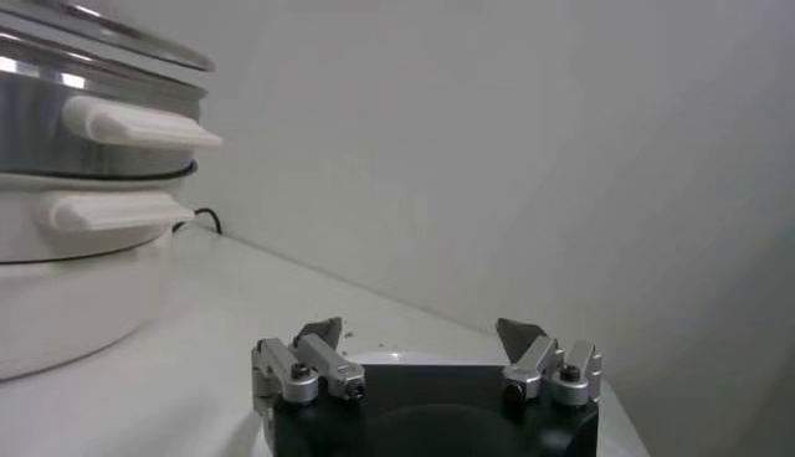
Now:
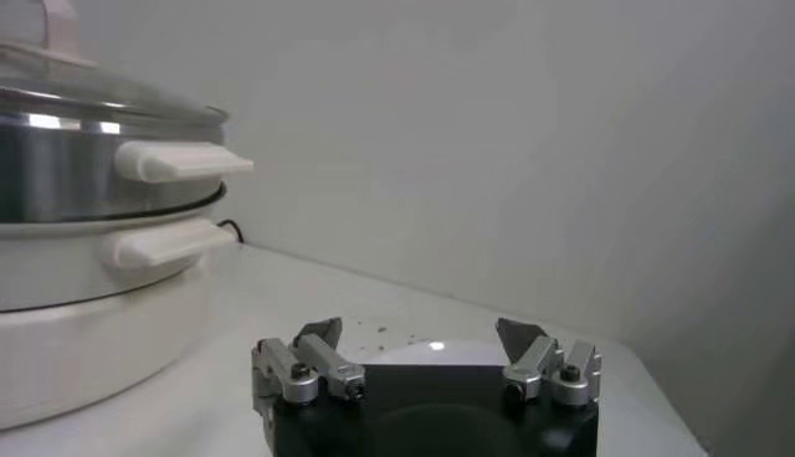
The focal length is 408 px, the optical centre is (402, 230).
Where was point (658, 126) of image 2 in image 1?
[653, 153]
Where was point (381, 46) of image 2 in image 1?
[381, 48]
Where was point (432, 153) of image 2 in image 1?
[422, 160]
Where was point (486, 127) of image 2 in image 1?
[478, 139]
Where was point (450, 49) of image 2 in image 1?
[449, 57]
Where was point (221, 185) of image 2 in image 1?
[192, 163]
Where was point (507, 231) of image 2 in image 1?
[491, 247]
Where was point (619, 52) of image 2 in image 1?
[618, 76]
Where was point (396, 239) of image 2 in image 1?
[378, 245]
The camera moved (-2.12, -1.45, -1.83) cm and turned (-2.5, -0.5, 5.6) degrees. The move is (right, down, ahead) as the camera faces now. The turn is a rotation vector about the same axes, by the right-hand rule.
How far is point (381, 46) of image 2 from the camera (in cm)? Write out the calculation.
Match in image 1: (381, 48)
Lens distortion: small
With the camera's turn undone = (381, 48) rotated by (2.5, 0.5, -5.6) degrees = (365, 29)
Shift in y = 29 - 46 = -17 px
Pixels from centre = 29 - 230 = -201 px
Depth = (focal length * move down - pixels from centre * move ahead) / shift = (408 * (-1.45) - (-201) * (-1.83)) / (-17) = (-591.6 - 367.83) / (-17) = -959.43 / (-17) = 56.4 cm
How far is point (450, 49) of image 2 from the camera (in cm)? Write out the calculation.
Match in image 1: (449, 57)
Lens distortion: small
With the camera's turn undone = (449, 57) rotated by (2.5, 0.5, -5.6) degrees = (435, 31)
Shift in y = 31 - 49 = -18 px
Pixels from centre = 31 - 230 = -199 px
Depth = (focal length * move down - pixels from centre * move ahead) / shift = (408 * (-1.45) - (-199) * (-1.83)) / (-18) = (-591.6 - 364.17) / (-18) = -955.77 / (-18) = 53.1 cm
